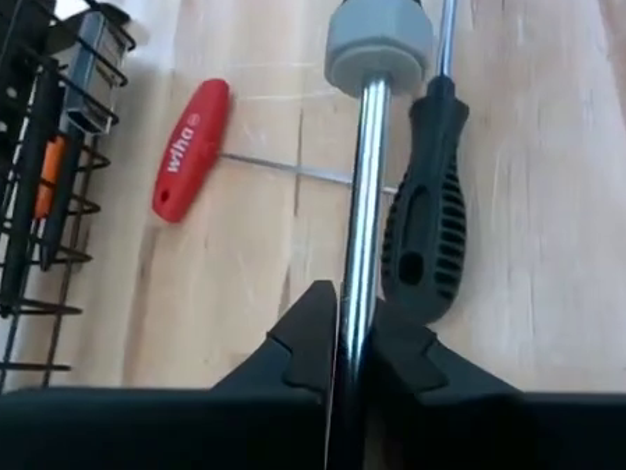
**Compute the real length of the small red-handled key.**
77 millimetres

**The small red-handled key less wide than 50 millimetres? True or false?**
true

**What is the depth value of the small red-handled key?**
225 millimetres

